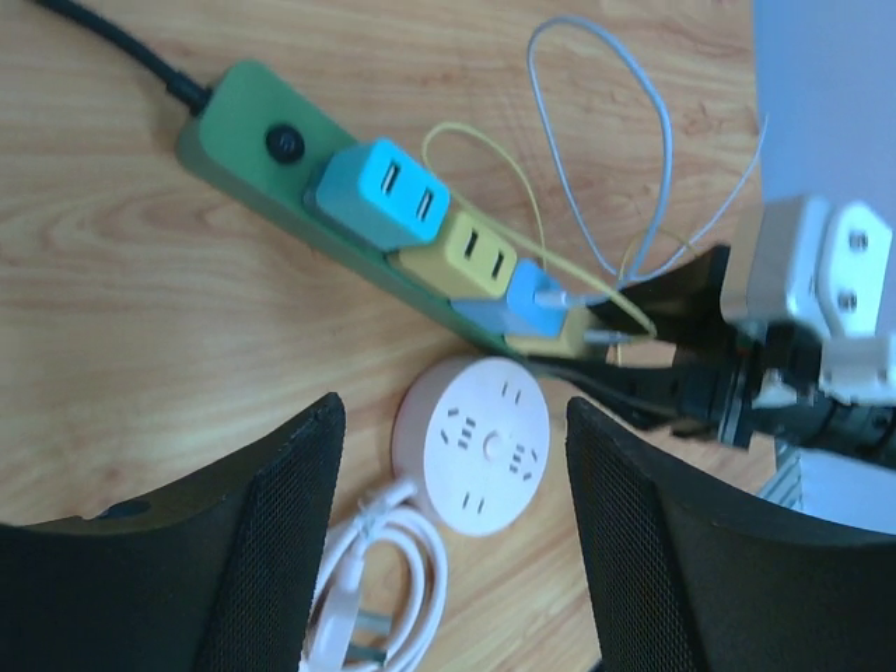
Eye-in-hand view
Between the green power strip and the blue plug located at (374,189), the one farther from the gripper's fingertips is the green power strip.
With the round white socket and the yellow plug located at (468,262) compared, the object at the smaller distance from the fingertips is the yellow plug.
